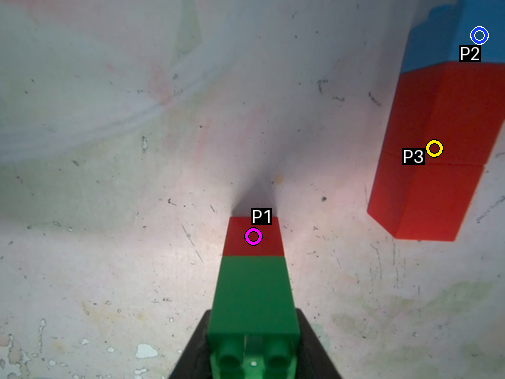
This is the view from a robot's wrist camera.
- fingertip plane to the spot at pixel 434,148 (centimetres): 4
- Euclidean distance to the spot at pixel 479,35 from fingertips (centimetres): 15
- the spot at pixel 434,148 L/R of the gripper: right
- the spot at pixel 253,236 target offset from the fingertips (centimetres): 0 to the right, 1 up, 4 forward
